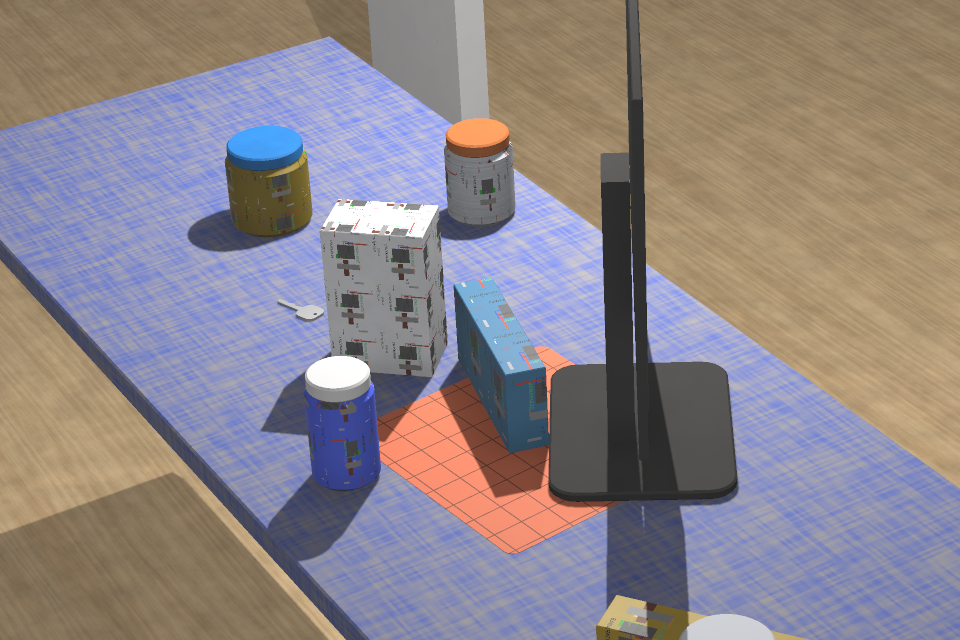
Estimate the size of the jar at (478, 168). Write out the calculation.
True size ≈ 11.6 cm
Opposite edges: (476, 118), (482, 226)
Apparent size = √((482 − 476)² + (226 − 118)²) = 108 px
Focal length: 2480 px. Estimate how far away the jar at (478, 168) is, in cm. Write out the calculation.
Depth = focal length × true size / apparent size = 2480 × 11.6 / 108 = 266.4 cm
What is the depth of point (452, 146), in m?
2.629
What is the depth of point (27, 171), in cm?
283.5
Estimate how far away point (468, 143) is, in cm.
262.0
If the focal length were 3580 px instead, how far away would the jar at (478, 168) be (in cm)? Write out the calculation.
Depth = focal length × true size / apparent size = 3580 × 11.6 / 108 = 384.5 cm
